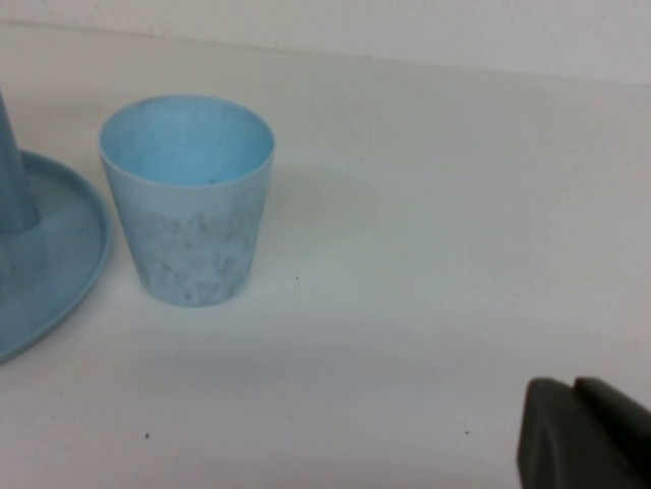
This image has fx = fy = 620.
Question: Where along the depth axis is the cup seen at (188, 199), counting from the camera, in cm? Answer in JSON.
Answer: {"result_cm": 26.0}

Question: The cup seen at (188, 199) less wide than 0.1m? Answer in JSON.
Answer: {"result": true}

